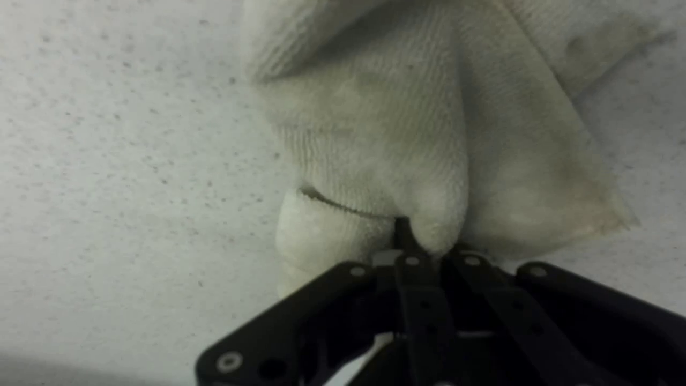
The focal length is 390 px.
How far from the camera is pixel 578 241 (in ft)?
0.577

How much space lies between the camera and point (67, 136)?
0.164m

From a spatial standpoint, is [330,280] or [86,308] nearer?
[330,280]

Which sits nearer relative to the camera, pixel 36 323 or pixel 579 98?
pixel 579 98

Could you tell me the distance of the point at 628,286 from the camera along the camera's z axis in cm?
20.4

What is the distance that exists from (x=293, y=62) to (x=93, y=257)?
0.568 feet

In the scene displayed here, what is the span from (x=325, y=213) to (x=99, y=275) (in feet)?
0.521

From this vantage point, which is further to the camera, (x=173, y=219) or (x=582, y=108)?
(x=173, y=219)

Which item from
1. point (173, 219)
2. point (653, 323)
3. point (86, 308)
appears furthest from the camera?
point (86, 308)

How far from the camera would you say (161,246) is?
0.685 feet

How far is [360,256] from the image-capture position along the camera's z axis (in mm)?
159

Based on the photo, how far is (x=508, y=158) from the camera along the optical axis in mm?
151

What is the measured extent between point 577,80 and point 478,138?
3.6cm

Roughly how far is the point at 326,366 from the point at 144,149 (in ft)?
0.388

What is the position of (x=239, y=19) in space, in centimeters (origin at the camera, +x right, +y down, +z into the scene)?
(-3.4, -5.7, 12.7)

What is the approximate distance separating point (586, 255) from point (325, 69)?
0.156 m

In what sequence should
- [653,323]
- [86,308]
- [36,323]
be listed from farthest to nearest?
1. [36,323]
2. [86,308]
3. [653,323]

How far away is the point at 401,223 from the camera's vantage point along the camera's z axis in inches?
6.22

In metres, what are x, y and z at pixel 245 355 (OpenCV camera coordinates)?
(-0.022, 0.036, 0.087)

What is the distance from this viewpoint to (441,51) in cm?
12.4

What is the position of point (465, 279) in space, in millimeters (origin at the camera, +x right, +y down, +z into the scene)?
(36, 25, 117)

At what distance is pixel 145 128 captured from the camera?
159 mm

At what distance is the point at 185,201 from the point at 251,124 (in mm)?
58
